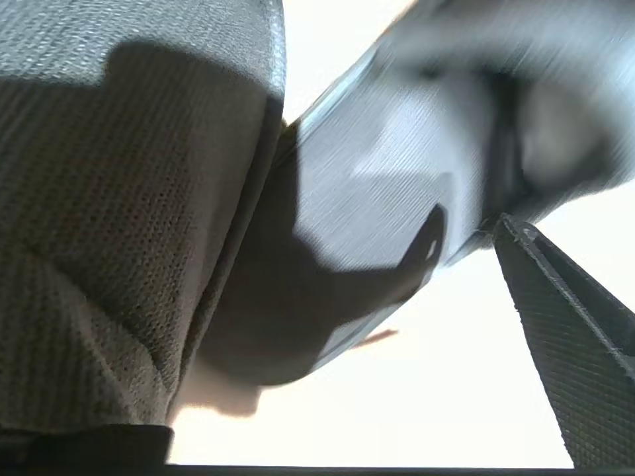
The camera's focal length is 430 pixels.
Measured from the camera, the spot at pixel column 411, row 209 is 136 mm away.
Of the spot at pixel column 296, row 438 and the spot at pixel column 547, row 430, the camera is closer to the spot at pixel column 296, row 438.
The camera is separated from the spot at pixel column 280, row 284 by 137 mm.
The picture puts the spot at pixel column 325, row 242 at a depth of 135 mm.
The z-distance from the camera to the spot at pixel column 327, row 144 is 127 mm.
